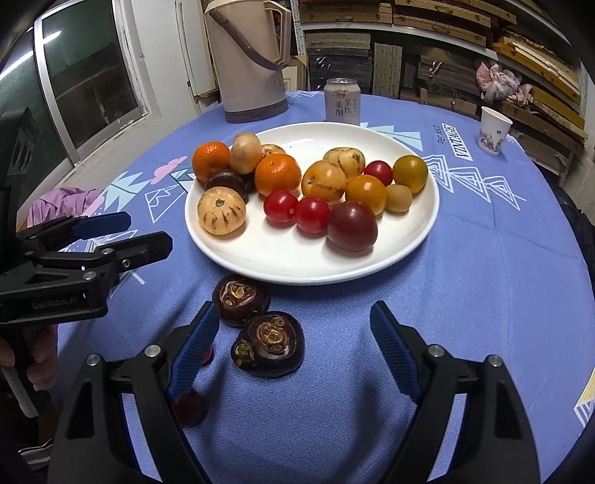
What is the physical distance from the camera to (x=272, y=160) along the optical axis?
0.211 m

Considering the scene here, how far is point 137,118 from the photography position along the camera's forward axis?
1.008m

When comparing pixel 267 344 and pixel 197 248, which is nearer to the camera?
pixel 267 344

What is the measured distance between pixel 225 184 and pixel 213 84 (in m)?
1.634

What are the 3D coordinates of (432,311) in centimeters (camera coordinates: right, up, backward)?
(10.5, -5.0, -14.5)

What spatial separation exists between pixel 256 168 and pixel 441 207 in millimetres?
205

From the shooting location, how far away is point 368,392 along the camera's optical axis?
0.384 feet

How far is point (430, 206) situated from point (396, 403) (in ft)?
0.517

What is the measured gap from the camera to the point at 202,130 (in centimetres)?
46.3

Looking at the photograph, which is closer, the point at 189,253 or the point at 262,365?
the point at 262,365

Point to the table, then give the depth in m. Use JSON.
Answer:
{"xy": [483, 298], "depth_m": 0.140}

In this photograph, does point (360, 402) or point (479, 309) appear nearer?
point (360, 402)

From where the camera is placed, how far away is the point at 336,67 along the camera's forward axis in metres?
1.038

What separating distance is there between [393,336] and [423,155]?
31.1cm

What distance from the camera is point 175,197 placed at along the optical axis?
28.3 cm

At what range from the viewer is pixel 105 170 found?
888mm

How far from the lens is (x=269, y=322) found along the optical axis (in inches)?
5.41

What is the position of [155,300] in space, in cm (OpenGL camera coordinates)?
(-12.7, -5.1, -17.8)
